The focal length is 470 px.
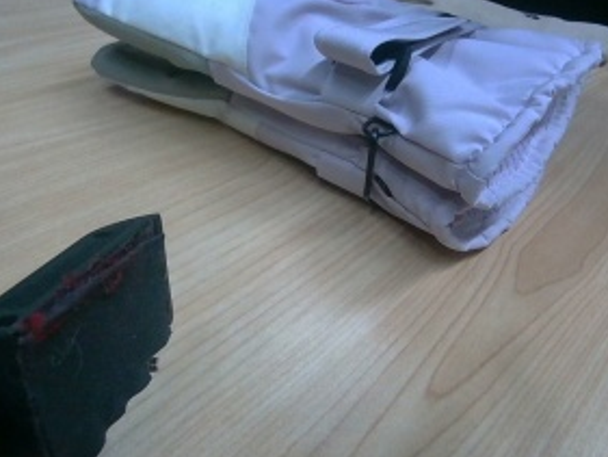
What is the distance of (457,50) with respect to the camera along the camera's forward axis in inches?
6.69

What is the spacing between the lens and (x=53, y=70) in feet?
0.99

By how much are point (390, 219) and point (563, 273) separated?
0.237 ft

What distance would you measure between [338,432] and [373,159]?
99mm

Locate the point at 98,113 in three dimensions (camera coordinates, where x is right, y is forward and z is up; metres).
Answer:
(-0.109, 0.261, 0.062)

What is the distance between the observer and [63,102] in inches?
10.60

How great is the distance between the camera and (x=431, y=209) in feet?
0.56

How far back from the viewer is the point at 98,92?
28.1 cm

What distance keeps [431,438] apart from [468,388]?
0.02m

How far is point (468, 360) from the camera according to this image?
145mm

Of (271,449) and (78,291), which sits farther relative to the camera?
(271,449)

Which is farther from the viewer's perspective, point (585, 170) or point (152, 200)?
point (585, 170)

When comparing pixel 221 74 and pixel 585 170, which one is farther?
pixel 585 170

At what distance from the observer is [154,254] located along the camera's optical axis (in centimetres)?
8.1

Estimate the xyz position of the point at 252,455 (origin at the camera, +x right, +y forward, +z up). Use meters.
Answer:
(-0.013, 0.123, -0.058)

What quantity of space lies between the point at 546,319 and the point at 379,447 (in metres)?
0.08

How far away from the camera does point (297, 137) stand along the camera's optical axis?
0.697 ft

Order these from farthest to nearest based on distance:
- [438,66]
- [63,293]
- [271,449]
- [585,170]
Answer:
[585,170], [438,66], [271,449], [63,293]

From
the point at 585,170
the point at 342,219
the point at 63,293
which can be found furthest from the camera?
the point at 585,170

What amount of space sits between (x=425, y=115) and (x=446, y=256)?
2.31 inches

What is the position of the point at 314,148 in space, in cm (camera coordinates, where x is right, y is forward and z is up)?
(0.5, 20.8, 3.6)

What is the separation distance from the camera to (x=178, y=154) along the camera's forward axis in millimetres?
232

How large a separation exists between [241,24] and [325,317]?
0.13 meters
